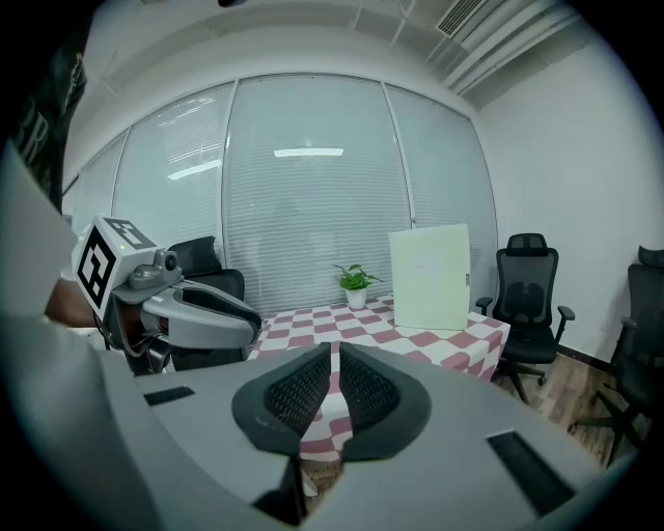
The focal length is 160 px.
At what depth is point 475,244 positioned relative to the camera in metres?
1.062

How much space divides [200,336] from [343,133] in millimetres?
1145

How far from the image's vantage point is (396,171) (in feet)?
2.903

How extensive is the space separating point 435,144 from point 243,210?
1.460m

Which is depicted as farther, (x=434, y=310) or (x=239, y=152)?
(x=239, y=152)

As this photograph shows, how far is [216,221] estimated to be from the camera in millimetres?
712

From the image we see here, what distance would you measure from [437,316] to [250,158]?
1158 mm

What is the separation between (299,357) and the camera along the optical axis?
0.084 m

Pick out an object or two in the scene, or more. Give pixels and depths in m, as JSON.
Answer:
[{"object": "small potted plant", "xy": [355, 282], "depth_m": 0.748}, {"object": "board", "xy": [430, 277], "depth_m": 0.440}]

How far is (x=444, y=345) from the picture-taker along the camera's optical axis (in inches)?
13.87

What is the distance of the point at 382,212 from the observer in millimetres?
886

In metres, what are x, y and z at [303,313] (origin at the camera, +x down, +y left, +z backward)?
(0.243, 0.154, -0.751)

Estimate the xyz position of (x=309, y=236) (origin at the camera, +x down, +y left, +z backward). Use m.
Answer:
(-0.149, 0.132, -0.821)

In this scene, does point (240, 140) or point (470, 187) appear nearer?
point (240, 140)

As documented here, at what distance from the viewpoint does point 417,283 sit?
0.464 meters

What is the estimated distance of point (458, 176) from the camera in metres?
0.990

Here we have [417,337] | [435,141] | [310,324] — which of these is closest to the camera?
[417,337]

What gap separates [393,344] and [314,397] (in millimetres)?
408
